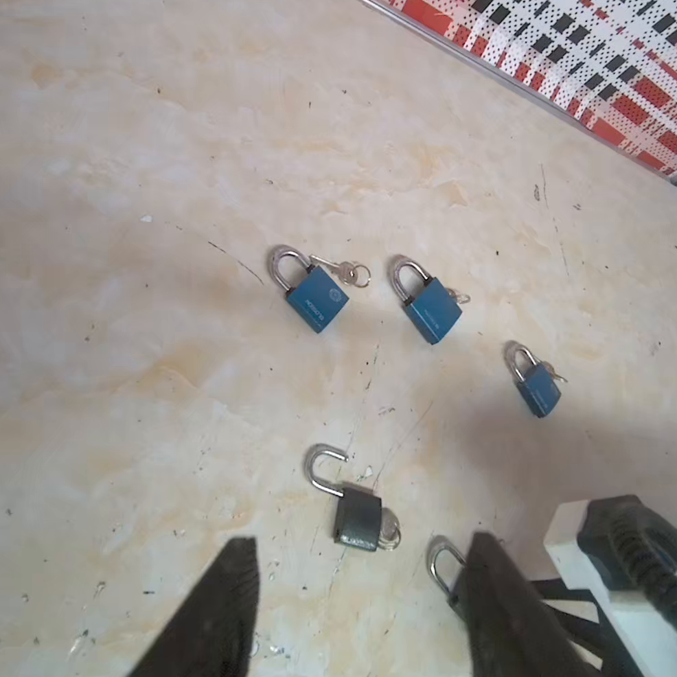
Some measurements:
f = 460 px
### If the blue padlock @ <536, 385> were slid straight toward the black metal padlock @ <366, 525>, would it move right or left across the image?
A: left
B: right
A

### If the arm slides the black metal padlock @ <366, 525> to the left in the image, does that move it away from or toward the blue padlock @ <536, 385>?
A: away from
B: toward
A

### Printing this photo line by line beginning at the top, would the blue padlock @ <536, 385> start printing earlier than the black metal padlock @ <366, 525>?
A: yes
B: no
A

